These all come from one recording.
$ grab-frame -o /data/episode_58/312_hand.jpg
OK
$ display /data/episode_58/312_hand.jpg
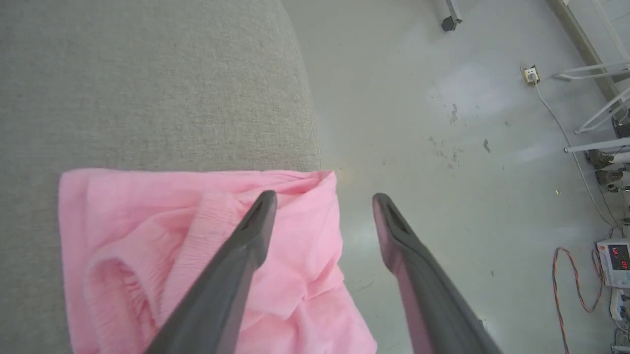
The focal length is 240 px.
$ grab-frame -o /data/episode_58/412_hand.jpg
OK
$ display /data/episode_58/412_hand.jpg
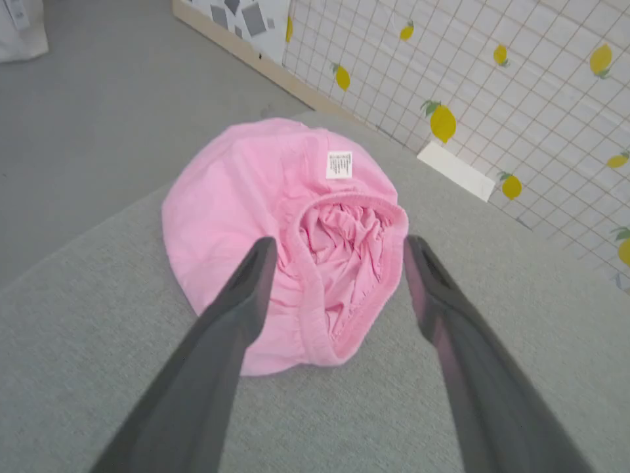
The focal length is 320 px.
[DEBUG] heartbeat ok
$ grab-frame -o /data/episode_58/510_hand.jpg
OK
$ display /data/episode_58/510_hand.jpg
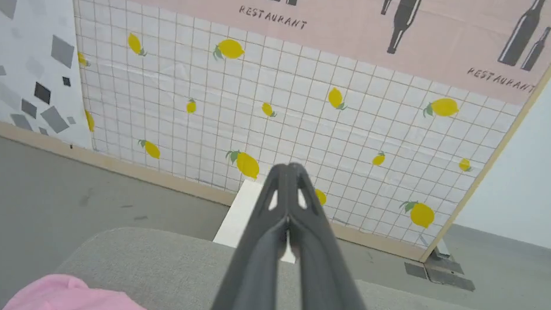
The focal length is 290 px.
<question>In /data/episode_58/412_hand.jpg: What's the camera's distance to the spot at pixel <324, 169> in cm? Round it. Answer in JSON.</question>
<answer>{"answer_cm": 30}</answer>
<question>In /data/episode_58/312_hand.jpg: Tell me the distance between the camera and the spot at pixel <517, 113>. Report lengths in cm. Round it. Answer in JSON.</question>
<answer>{"answer_cm": 96}</answer>
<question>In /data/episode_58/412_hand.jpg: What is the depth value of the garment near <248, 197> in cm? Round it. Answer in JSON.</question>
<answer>{"answer_cm": 26}</answer>
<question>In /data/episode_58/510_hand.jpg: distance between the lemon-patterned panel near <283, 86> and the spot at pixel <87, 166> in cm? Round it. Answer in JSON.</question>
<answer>{"answer_cm": 77}</answer>
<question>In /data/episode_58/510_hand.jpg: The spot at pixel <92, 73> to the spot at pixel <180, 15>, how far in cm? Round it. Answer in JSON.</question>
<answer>{"answer_cm": 34}</answer>
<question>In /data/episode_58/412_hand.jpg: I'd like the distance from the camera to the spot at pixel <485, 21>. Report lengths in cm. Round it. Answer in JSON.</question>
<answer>{"answer_cm": 65}</answer>
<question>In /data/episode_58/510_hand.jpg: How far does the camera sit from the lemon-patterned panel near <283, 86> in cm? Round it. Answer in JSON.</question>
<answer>{"answer_cm": 75}</answer>
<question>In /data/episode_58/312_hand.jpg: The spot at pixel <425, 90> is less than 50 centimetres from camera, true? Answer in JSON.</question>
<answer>{"answer": false}</answer>
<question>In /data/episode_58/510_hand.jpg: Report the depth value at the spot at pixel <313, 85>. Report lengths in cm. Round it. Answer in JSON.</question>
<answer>{"answer_cm": 74}</answer>
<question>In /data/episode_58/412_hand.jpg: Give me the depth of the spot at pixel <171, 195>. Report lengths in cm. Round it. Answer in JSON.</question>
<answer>{"answer_cm": 26}</answer>
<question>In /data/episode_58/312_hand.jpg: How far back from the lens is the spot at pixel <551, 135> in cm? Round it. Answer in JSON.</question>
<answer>{"answer_cm": 103}</answer>
